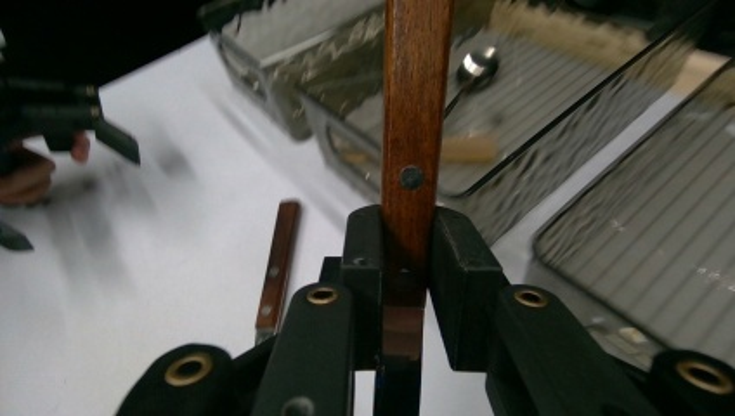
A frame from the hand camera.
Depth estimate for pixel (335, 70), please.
0.31 m.
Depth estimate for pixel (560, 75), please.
0.33 m.
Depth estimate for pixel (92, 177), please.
0.36 m.
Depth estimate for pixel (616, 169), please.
0.17 m.
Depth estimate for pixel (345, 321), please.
0.06 m.
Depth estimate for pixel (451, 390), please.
0.19 m.
